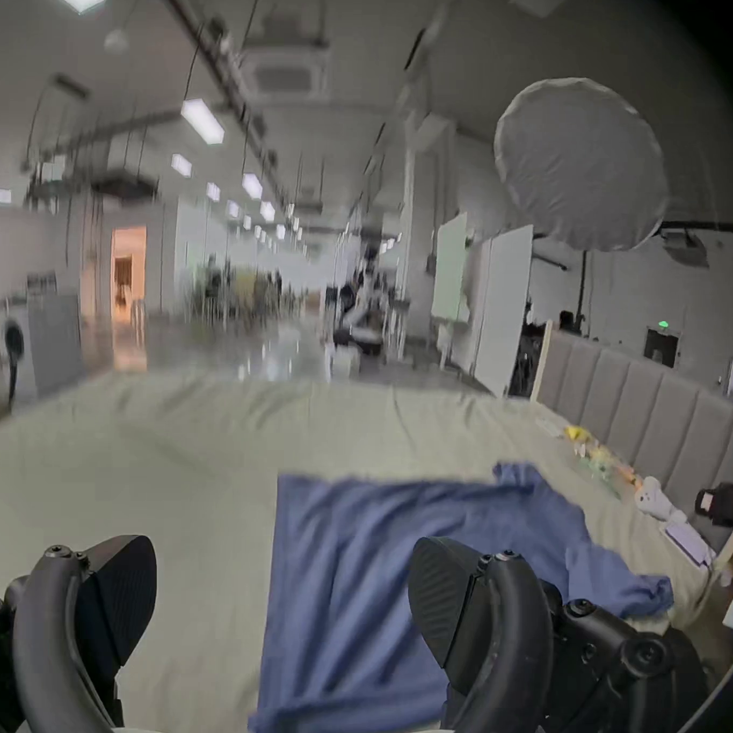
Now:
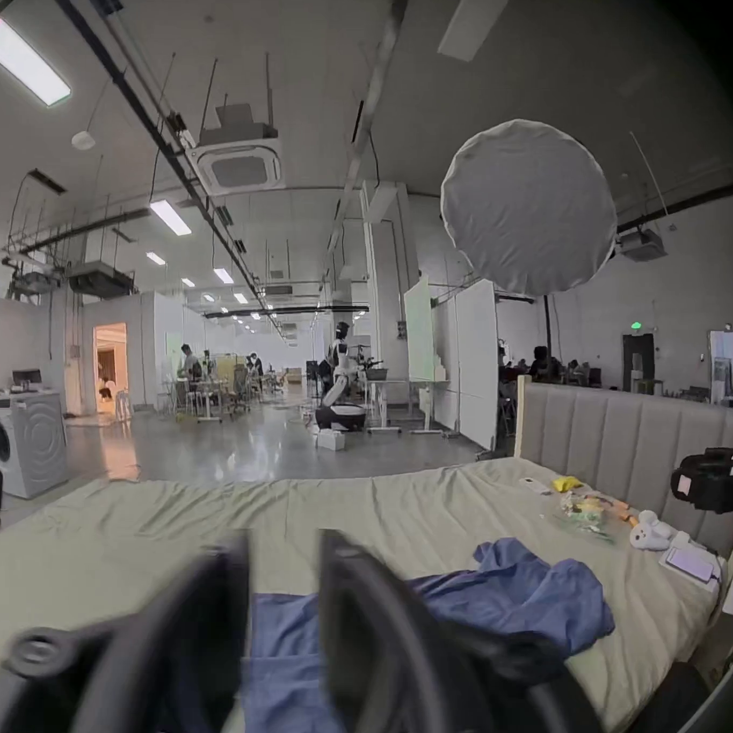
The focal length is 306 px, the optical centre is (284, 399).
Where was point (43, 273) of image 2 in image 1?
[62, 180]
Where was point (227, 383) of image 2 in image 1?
[246, 296]
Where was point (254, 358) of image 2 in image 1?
[274, 276]
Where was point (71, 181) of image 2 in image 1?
[97, 86]
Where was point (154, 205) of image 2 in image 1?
[186, 108]
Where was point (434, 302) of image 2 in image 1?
[469, 242]
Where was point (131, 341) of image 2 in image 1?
[151, 248]
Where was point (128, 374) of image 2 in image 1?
[145, 281]
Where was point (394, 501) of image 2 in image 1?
[415, 412]
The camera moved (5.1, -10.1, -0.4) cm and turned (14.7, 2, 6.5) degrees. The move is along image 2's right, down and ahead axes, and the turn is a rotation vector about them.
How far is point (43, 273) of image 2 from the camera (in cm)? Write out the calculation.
Match in image 1: (62, 180)
Lens distortion: too large to triangulate
Depth by eye ≈ 532.1 cm
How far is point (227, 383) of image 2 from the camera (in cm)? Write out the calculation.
Match in image 1: (246, 296)
Lens distortion: small
Corrected for the turn = (246, 296) rotated by (-14.7, -2, -6.5) degrees = (231, 383)
Parallax in x = 231 - 227 = 4 px, too small to triangulate
Depth by eye ≈ 642.9 cm
